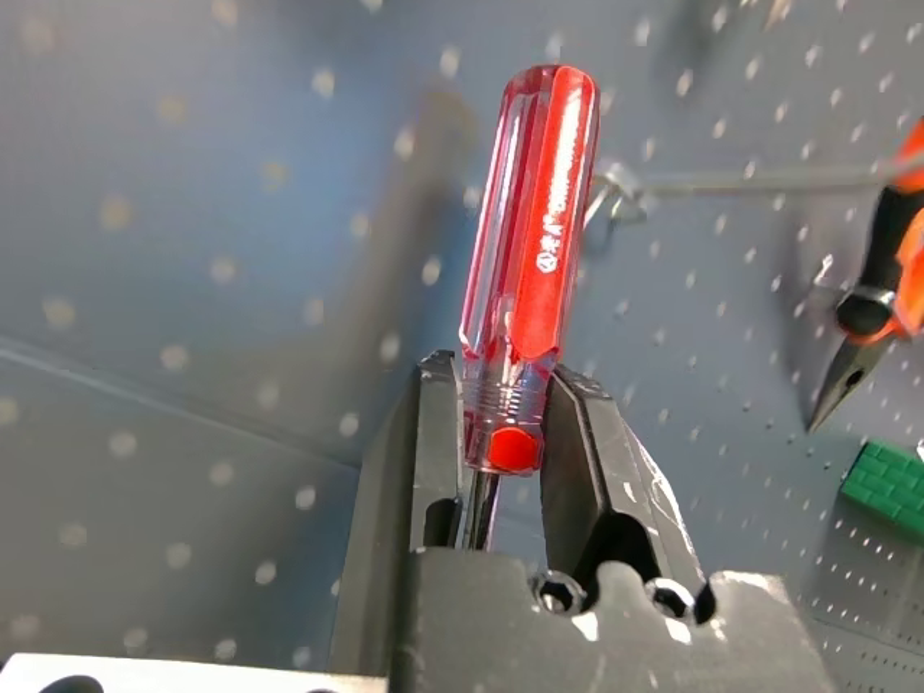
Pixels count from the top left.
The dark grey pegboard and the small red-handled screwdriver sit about 8.6 cm from each other.
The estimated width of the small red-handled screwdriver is 3.2 cm.
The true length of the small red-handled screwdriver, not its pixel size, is 10.6 cm.
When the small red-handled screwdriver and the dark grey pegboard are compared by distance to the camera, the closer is the dark grey pegboard.
